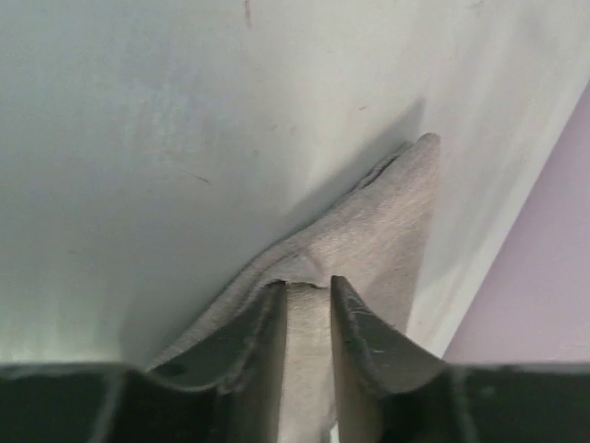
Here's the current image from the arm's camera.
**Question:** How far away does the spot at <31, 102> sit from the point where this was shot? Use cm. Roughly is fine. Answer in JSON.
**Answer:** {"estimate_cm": 7}

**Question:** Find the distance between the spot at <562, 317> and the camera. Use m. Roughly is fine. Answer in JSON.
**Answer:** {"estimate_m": 0.75}

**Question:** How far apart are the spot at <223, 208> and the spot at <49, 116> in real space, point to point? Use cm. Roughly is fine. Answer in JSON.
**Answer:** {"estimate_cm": 5}

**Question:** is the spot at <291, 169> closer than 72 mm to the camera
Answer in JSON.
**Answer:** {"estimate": false}

